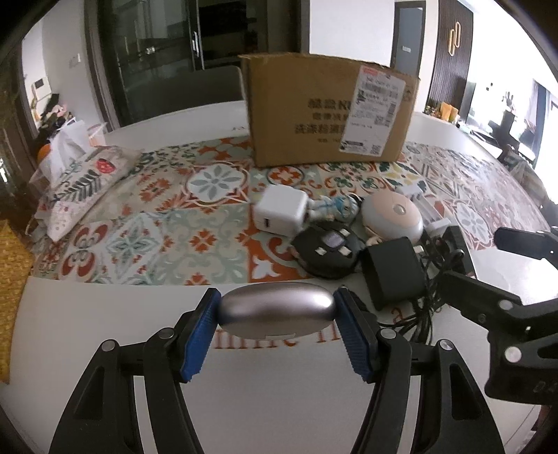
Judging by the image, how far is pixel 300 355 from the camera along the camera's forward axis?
13.8cm

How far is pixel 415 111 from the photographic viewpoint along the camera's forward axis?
57.3 centimetres

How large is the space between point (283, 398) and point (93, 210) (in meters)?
0.36

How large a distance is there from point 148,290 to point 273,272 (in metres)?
0.12

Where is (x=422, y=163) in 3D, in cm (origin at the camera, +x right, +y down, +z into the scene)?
(26.9, -13.6, 31.3)

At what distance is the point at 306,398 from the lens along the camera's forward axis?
11.7 cm

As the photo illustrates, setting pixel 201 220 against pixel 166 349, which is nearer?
pixel 166 349

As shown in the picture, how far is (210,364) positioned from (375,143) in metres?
0.33

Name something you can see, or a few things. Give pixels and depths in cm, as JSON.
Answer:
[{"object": "small blue-and-white figurine", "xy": [335, 206], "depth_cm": 20.2}, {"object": "white cube charger", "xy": [281, 211], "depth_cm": 19.0}, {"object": "patterned tile-print cloth", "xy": [167, 210], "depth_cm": 23.9}, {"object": "cardboard box", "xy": [331, 112], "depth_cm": 22.3}, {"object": "black power adapter", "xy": [392, 271], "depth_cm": 14.6}]

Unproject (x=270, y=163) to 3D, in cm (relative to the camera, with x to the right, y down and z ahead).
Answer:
(-0.8, -9.8, 27.3)

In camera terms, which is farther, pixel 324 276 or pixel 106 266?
pixel 106 266

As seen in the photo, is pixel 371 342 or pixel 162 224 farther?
pixel 162 224

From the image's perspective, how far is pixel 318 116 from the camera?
0.746 feet

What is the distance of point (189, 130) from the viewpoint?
1.338ft

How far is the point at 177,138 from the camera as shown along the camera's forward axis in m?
0.39

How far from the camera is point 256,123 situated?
0.735ft

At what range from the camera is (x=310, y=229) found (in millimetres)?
179

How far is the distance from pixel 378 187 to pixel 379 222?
9.8cm
